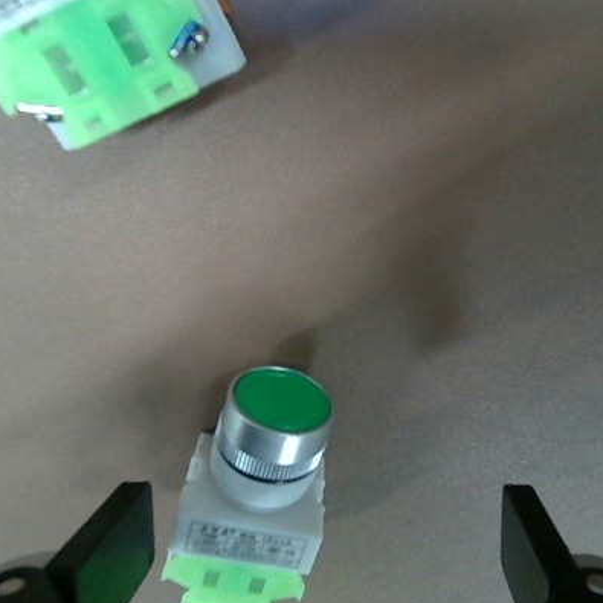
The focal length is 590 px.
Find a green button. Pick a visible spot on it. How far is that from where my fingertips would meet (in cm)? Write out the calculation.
Where the fingertips would meet: pixel (329, 497), depth ≈ 16.4 cm
Green button: pixel (286, 400), depth ≈ 14.5 cm
Ahead = object depth - fingertip depth = 14.5 - 16.4 = -1.9 cm
Right of the fingertips ≈ -0.9 cm
Down from the fingertips ≈ -3.1 cm
Total distance = √(ahead² + right² + down²) = √((-1.9)² + (-0.9)² + (-3.1)²) = 3.7 cm
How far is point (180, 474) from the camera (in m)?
0.172
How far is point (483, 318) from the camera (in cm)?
15.5
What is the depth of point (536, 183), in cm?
14.0
